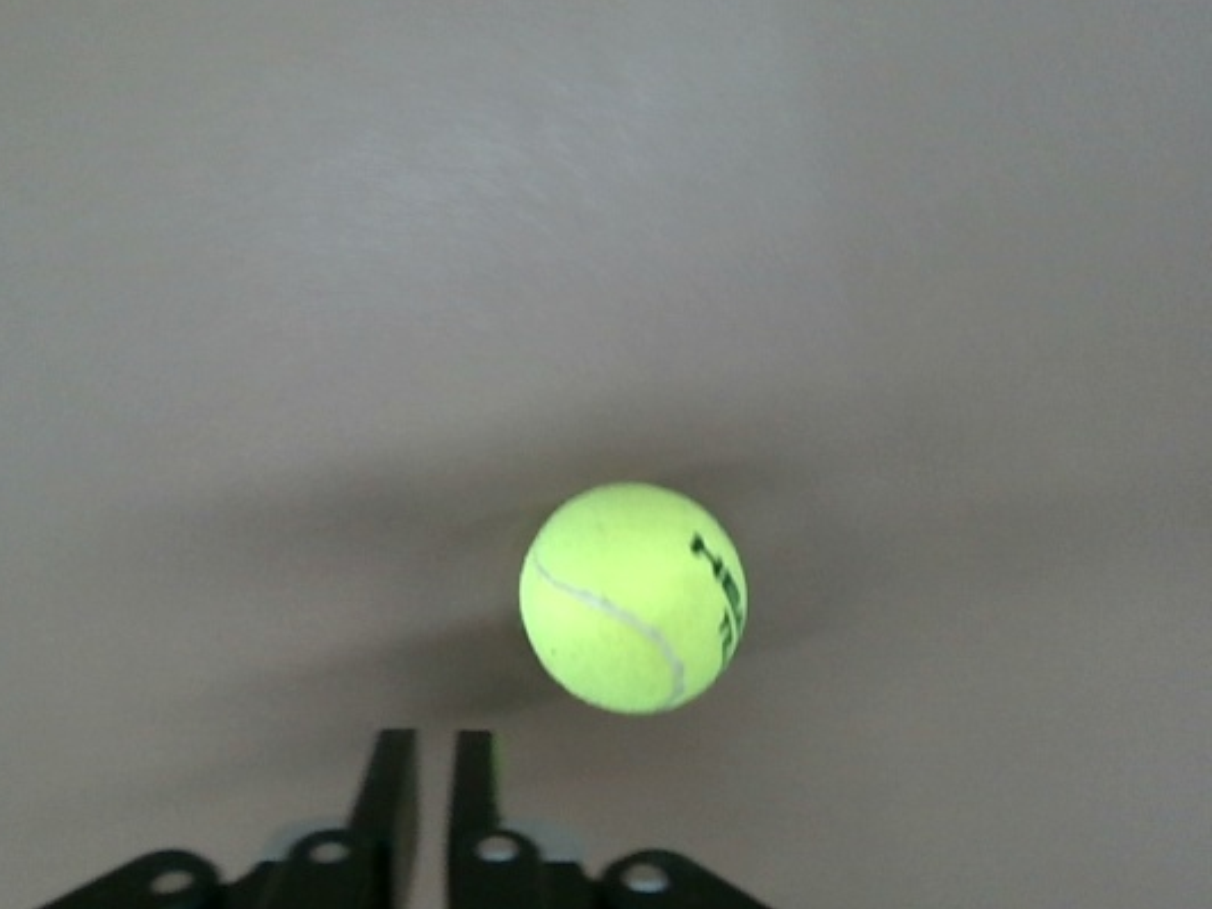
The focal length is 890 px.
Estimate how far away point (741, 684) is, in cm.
29.5
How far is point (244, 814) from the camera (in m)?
0.30
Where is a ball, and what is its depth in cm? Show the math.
Position in the image: (636, 600)
Opposite edges: (518, 599), (748, 599)
Size in the image = 748 - 518 = 230 px
Real size ~ 6.6 cm
Distance from the camera = focal length * real size / size in the image = 890 * 6.6 / 230 = 25.5 cm
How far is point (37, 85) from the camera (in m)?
0.27
